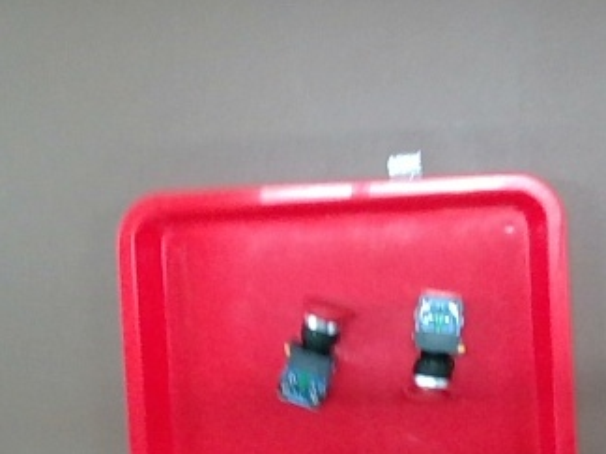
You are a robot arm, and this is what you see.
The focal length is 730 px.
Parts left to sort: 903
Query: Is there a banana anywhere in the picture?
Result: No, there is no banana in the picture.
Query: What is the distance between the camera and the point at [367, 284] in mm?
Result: The point at [367, 284] sits about 560 mm away.
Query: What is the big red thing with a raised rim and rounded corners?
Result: A red tray
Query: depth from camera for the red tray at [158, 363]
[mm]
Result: It's roughly 575 mm from the lens.
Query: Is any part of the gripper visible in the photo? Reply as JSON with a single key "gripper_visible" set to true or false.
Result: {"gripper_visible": false}
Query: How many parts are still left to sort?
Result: 903 parts
